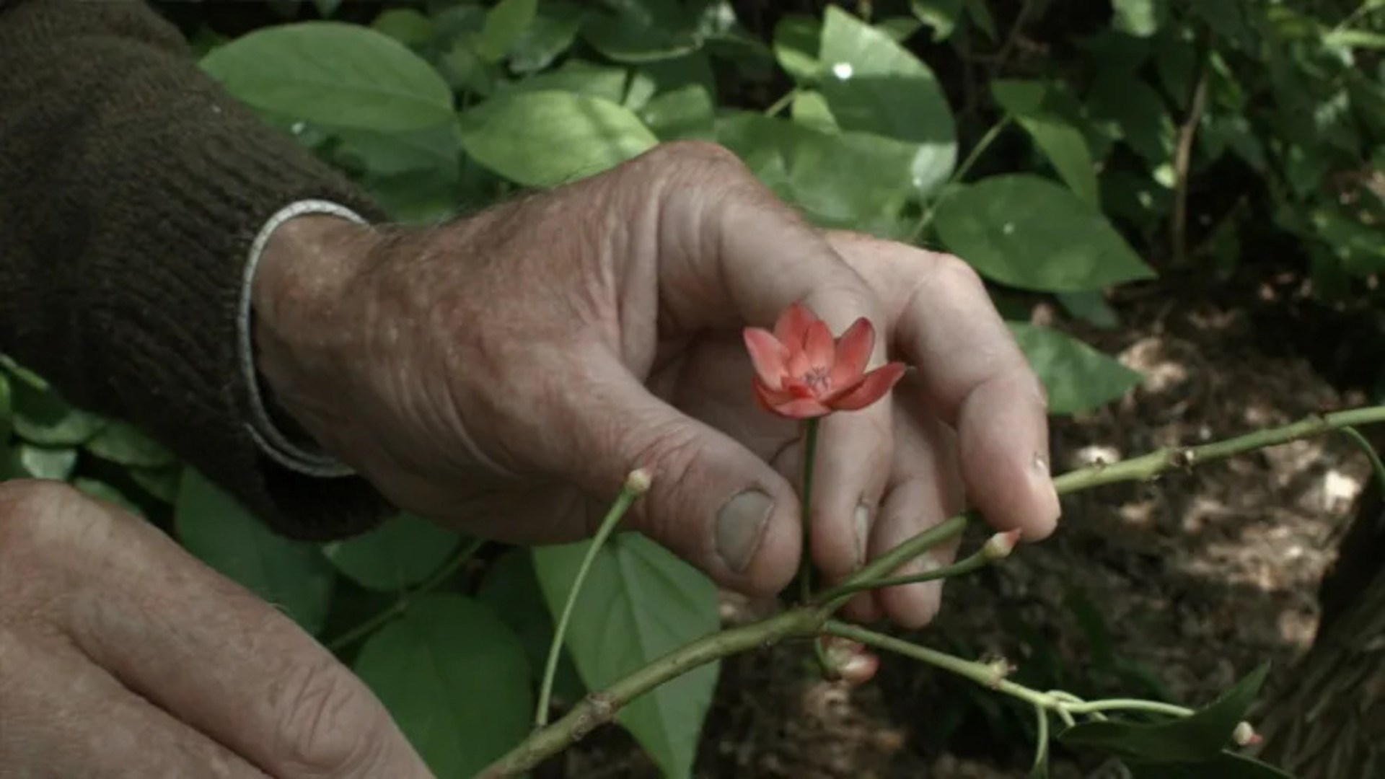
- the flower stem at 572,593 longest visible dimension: 5.2 centimeters.
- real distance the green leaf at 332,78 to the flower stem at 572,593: 20.2 centimeters.
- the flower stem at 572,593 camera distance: 44.3 centimeters.
